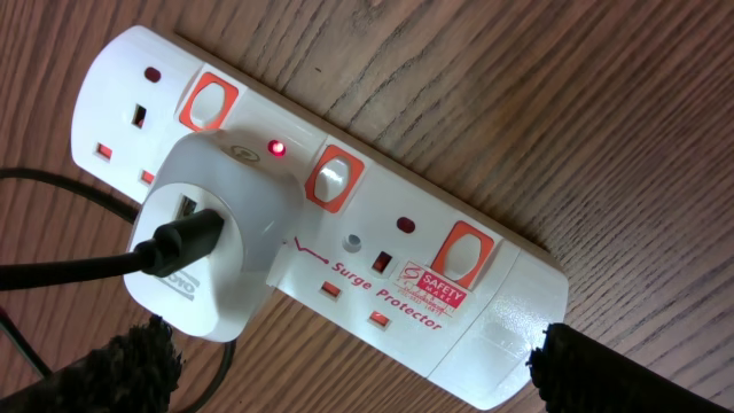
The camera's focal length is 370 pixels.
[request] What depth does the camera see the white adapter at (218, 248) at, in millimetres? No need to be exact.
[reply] 108 mm.
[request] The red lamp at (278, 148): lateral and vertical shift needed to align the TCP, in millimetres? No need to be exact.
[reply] Left 32 mm and up 33 mm.
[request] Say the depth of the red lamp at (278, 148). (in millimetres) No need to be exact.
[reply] 136 mm.
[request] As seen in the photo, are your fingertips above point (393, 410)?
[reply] Yes.
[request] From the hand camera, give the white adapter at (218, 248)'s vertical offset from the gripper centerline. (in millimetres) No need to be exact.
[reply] Up 14 mm.
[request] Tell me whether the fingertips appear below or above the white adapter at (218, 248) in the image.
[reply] Below.
